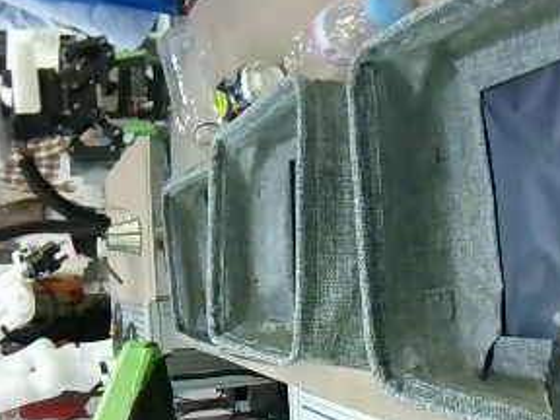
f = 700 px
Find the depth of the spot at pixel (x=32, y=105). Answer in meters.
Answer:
It's roughly 0.71 m from the lens.
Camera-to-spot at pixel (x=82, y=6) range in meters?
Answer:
That's 1.32 m.
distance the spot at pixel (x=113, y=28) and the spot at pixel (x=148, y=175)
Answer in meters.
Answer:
Looks like 1.20 m.
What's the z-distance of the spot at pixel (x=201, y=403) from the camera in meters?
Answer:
Approximately 2.77 m.
